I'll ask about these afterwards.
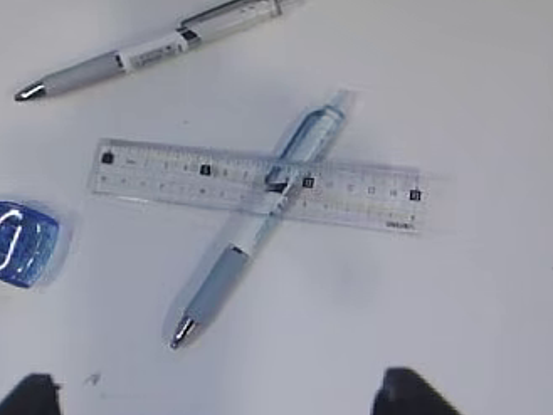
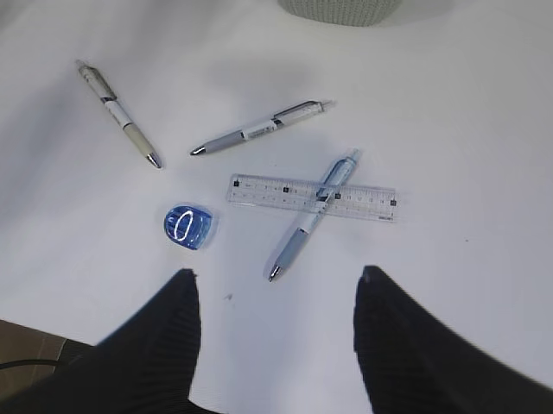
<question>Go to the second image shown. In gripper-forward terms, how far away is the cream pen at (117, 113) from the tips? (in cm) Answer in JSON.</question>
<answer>{"estimate_cm": 32.7}</answer>
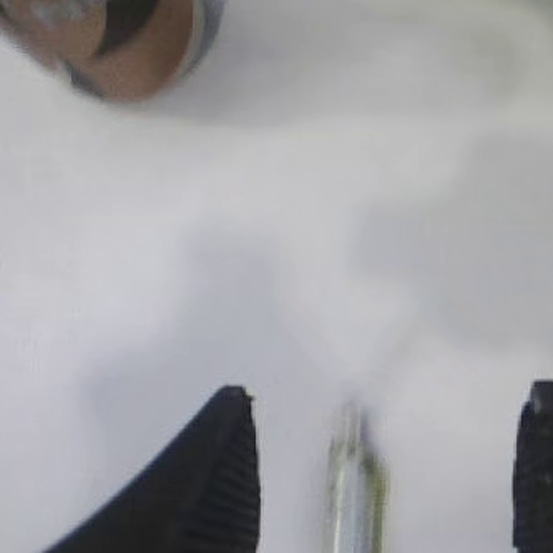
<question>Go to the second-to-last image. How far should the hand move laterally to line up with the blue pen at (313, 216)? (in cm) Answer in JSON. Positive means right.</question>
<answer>{"right_cm": 4.1}</answer>
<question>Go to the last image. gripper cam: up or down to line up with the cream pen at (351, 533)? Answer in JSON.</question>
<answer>{"estimate": "down"}</answer>
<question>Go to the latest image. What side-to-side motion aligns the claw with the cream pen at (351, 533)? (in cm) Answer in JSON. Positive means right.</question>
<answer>{"right_cm": -0.8}</answer>
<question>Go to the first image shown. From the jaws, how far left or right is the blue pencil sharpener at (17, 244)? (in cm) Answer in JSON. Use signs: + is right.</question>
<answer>{"right_cm": -8.6}</answer>
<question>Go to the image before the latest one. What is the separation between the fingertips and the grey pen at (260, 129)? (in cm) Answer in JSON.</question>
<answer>{"estimate_cm": 30.5}</answer>
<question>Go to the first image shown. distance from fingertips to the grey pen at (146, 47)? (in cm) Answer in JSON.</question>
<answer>{"estimate_cm": 30.6}</answer>
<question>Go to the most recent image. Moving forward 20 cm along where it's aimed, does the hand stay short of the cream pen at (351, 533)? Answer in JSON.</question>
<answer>{"estimate": false}</answer>
